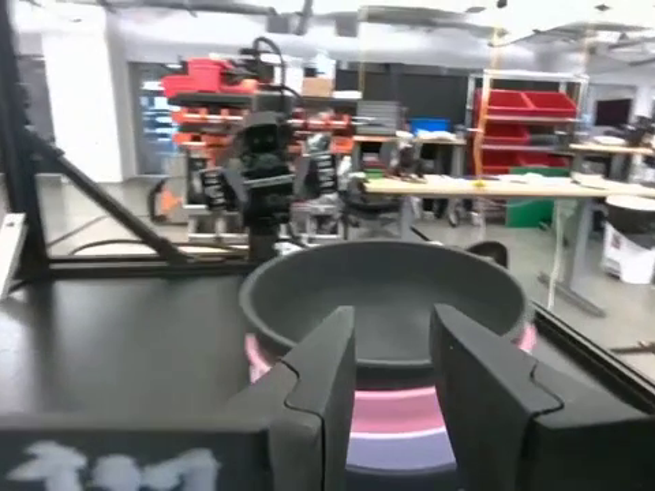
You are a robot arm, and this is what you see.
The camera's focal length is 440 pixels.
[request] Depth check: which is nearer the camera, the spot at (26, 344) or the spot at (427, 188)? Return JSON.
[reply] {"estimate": "spot at (26, 344)"}
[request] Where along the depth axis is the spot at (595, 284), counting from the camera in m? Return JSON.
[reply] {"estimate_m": 3.05}
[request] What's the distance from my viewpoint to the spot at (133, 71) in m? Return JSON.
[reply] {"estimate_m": 4.66}
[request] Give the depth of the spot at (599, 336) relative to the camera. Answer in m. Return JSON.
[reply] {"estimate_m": 2.27}
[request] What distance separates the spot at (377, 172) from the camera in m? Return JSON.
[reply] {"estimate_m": 2.79}
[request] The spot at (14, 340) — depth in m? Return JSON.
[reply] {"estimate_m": 0.52}
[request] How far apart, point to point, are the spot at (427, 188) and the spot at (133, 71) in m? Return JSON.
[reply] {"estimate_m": 3.73}
